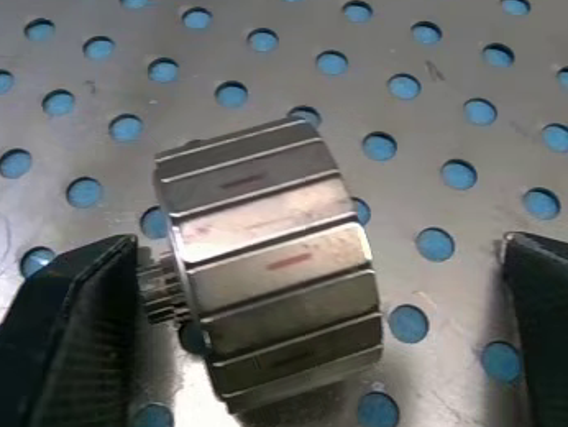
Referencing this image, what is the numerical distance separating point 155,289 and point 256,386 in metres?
0.019

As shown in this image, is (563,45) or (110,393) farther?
(563,45)

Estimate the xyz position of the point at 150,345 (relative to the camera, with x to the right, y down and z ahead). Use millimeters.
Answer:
(-21, 21, 103)

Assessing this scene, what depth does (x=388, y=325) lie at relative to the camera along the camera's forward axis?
10.8 cm

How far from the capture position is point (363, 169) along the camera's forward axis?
0.120 meters

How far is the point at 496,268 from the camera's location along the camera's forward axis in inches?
4.44

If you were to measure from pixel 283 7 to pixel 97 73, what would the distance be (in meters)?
0.042

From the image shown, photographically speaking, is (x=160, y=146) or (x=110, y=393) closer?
(x=110, y=393)

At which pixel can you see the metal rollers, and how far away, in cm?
[270, 268], 8.6 cm

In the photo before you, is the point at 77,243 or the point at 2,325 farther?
the point at 77,243

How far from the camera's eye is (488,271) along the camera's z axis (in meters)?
0.112

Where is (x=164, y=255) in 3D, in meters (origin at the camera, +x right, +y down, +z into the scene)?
(-0.017, 0.006, 0.094)

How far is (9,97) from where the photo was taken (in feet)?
0.408

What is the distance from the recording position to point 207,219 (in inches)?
3.48

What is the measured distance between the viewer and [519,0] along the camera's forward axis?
0.143m

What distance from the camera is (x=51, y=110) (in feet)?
0.408

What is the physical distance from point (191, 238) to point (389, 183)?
0.047m

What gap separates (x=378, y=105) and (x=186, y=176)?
49 mm
